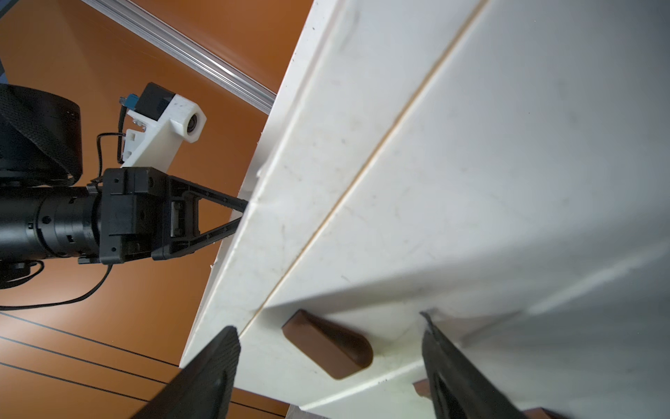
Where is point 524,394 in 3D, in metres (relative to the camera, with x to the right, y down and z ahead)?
(0.094, 0.085, 0.113)

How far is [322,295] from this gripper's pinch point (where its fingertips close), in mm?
16

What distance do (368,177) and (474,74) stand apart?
2.9 centimetres

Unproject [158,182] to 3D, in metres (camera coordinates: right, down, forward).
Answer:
(-0.139, -0.018, 0.192)

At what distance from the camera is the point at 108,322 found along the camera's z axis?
49.0 centimetres

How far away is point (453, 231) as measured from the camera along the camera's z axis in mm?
67

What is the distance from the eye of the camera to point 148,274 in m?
0.518

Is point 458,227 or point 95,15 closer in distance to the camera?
point 458,227

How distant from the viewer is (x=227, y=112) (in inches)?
25.05

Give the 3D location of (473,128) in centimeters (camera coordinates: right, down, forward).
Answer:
(3.1, -1.5, 5.0)

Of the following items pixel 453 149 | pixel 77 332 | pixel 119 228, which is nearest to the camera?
pixel 453 149

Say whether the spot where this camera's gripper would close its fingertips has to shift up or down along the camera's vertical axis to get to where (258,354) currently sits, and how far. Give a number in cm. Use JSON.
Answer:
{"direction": "down", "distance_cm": 3.8}

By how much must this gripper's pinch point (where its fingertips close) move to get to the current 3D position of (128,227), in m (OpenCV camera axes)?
(-0.146, -0.036, 0.075)

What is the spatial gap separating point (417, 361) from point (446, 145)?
0.107 meters

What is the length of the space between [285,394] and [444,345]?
0.161m

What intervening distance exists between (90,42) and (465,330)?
852mm

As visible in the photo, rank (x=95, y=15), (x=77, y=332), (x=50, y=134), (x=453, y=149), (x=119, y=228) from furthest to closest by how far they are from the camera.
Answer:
1. (x=95, y=15)
2. (x=77, y=332)
3. (x=50, y=134)
4. (x=119, y=228)
5. (x=453, y=149)

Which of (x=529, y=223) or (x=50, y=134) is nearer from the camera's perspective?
(x=529, y=223)

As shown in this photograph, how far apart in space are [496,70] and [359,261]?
0.062 meters

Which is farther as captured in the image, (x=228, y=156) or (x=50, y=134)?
(x=228, y=156)

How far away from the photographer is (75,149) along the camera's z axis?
20.6cm

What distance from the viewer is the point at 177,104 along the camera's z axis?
0.223 m

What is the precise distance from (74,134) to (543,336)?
343 mm

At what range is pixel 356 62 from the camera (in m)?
0.050

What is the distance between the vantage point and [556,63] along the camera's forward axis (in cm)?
4.2

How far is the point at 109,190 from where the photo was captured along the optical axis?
6.82 inches

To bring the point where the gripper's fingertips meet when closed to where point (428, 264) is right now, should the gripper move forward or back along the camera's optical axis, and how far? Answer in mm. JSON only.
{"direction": "back", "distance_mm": 18}
